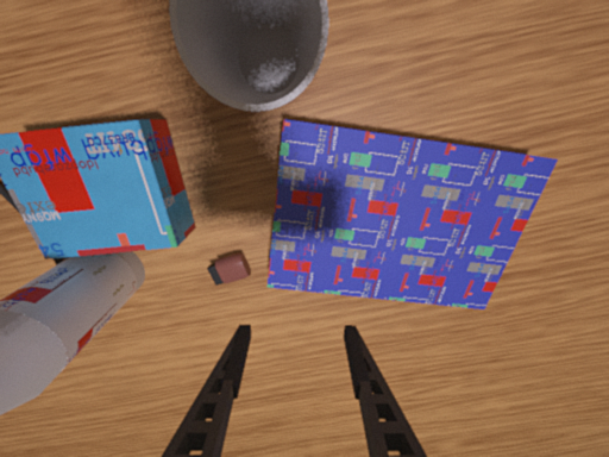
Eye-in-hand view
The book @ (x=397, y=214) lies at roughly 214 millimeters from the camera.
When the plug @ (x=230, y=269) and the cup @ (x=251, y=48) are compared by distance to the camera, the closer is the cup.
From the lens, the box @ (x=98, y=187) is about 188 millimeters away.
